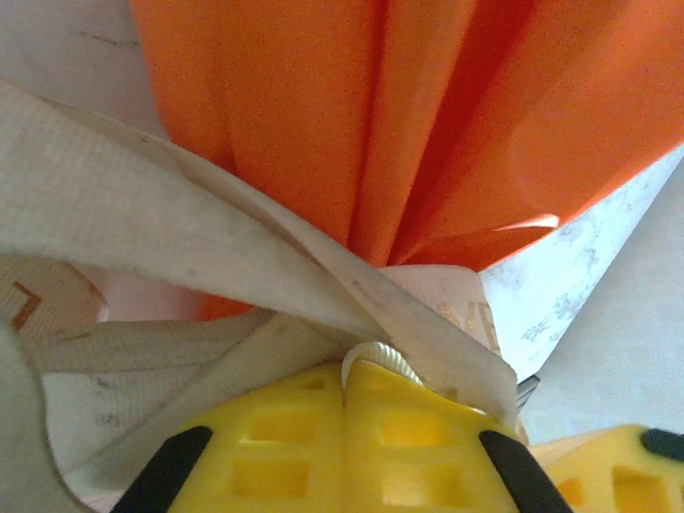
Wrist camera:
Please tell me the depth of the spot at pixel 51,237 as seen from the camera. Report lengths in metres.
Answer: 0.06 m.
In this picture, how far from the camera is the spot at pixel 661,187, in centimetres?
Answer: 46 cm.
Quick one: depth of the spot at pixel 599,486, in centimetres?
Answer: 8 cm.
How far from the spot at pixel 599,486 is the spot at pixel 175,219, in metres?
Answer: 0.09 m.
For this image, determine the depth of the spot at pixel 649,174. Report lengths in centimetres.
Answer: 39 cm.
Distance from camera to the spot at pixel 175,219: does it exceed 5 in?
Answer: Nope.
